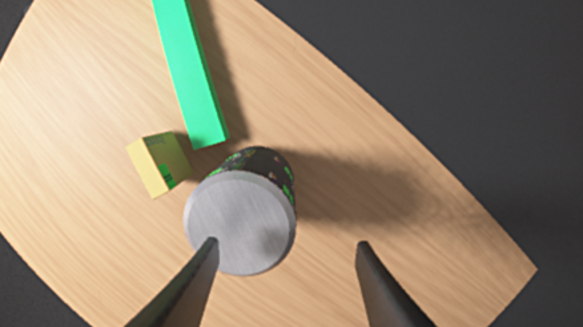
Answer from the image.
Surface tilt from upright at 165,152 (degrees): 0
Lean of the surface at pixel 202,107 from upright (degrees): 90
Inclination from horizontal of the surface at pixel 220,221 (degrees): 0
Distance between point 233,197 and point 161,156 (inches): 4.0
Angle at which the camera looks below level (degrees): 80
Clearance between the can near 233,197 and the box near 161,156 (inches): 1.1
